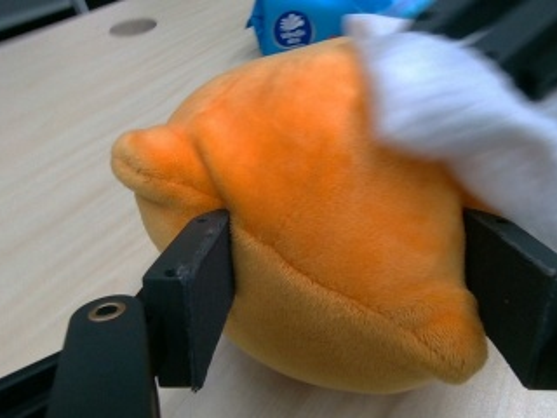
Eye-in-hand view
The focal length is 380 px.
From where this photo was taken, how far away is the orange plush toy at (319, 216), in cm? 7.9 cm
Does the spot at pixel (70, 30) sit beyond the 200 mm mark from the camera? Yep
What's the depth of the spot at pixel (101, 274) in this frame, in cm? 19.6 cm
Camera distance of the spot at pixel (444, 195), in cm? 7.8 cm
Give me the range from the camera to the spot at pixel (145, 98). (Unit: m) 0.313 m
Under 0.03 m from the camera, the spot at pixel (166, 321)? Nope
